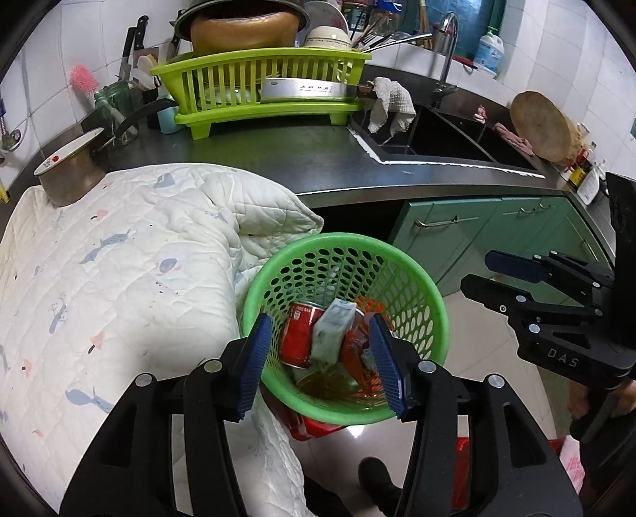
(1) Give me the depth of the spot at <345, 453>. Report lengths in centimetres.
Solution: 69.1 cm
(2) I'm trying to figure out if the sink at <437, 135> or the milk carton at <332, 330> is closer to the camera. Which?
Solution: the milk carton
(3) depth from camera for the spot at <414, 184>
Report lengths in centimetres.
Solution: 38.0 cm
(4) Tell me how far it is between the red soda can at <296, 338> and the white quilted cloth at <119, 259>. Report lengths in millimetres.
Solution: 290 mm
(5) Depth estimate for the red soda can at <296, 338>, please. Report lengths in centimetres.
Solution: 38.3 cm
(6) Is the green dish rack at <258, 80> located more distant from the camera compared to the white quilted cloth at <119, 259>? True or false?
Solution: true
